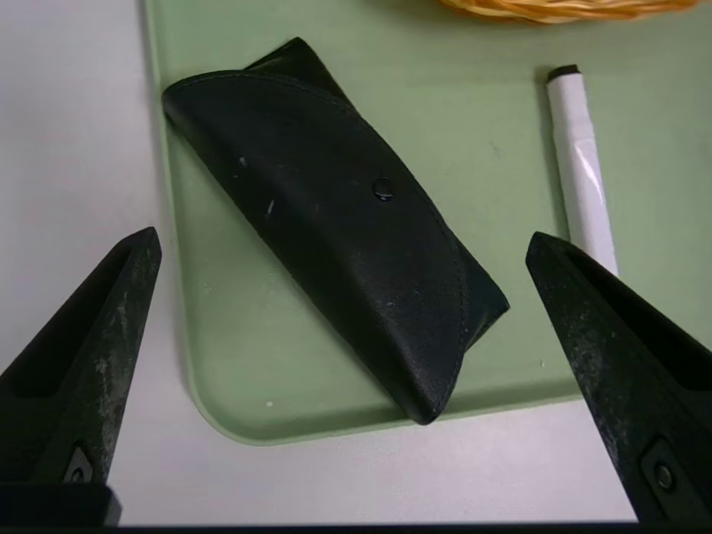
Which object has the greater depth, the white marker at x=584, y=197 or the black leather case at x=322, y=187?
The white marker is farther.
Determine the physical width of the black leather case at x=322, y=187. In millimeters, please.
My estimate is 66 mm.
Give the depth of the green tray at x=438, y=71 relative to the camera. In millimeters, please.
About 243 mm from the camera.
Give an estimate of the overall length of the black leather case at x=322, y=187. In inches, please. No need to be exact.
It comes to about 6 in.
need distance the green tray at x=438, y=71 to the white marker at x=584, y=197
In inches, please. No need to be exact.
They're about 4 in apart.
